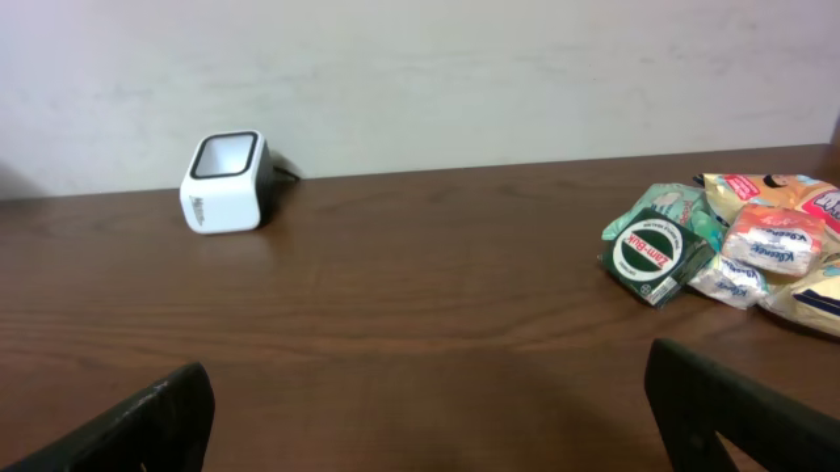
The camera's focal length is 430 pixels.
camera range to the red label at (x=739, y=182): 15 inches
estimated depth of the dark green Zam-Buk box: 13 inches
